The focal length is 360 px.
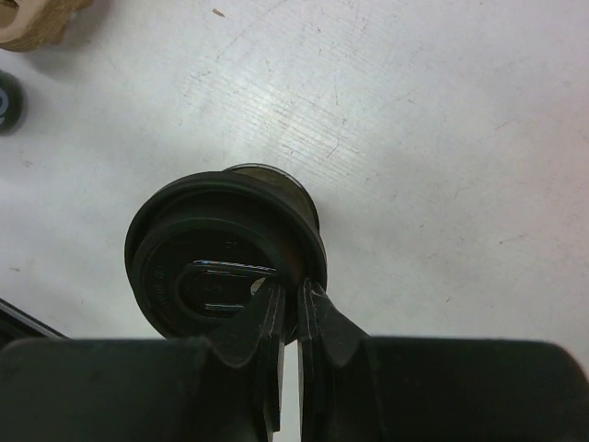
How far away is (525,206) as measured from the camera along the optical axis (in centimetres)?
31.4

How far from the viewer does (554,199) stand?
1.023ft

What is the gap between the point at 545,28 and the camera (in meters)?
0.297

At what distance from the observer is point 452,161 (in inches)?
12.42

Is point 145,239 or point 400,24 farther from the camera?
point 400,24

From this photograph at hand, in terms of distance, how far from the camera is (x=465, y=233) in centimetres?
32.1

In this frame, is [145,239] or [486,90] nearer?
[145,239]

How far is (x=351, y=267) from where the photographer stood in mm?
333

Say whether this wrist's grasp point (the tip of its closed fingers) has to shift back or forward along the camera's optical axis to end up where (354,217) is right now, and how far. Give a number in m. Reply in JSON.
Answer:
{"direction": "forward", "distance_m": 0.179}

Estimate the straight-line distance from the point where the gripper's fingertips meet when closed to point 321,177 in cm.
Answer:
18.8

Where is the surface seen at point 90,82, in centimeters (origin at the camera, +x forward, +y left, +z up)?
(33.4, 18.8, 12.8)

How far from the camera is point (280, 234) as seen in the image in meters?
0.137

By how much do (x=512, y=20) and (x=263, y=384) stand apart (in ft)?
1.177

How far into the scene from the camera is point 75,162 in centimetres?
34.4

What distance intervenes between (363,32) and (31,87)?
1.021 feet

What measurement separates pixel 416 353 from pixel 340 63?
0.320 m

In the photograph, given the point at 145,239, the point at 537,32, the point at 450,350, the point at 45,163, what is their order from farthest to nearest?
the point at 45,163, the point at 537,32, the point at 145,239, the point at 450,350

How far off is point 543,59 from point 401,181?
15.3 centimetres

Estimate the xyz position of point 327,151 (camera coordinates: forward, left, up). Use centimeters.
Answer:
(32.3, -3.1, 6.1)

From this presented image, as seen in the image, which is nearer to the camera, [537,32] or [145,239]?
[145,239]

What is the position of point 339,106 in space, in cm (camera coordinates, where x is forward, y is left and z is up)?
(31.8, -4.1, 10.0)

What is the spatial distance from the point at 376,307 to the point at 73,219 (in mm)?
304

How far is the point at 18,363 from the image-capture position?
31 mm

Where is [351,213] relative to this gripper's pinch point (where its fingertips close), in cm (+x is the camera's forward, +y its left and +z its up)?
(17.8, -5.6, 2.5)

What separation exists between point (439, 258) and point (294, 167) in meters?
0.154

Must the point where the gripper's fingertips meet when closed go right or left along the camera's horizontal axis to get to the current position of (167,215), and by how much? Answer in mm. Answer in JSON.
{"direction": "left", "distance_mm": 45}

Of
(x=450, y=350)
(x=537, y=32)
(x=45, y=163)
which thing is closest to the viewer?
(x=450, y=350)
